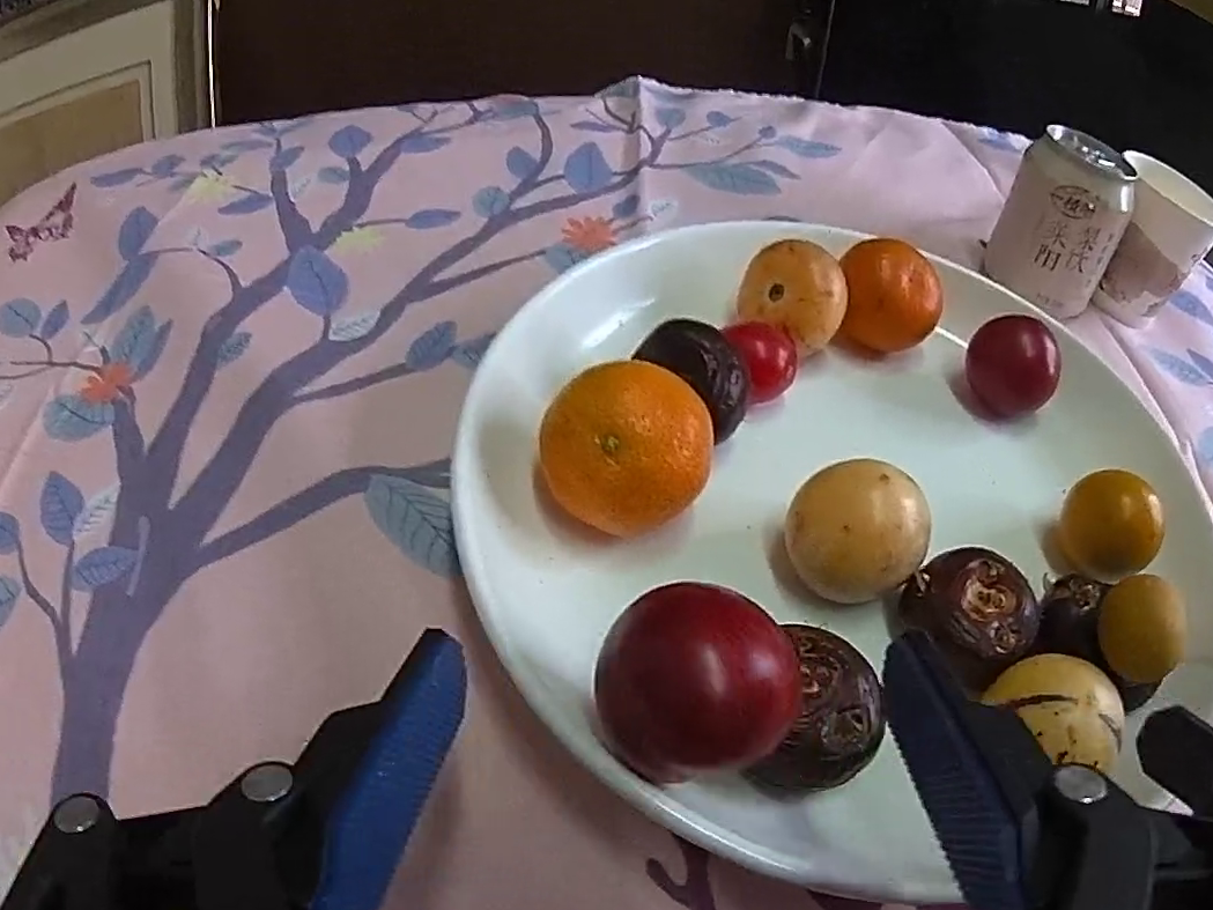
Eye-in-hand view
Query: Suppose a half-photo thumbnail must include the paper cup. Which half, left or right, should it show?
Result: Right
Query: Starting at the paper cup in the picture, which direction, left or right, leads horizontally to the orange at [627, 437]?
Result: Left
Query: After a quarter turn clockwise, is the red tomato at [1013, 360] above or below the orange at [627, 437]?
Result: Below
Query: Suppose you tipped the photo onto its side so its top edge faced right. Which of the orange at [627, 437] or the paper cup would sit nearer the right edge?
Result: The paper cup
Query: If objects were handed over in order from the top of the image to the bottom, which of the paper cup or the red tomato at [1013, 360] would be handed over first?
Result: The paper cup
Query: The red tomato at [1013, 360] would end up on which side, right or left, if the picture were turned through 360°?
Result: Right
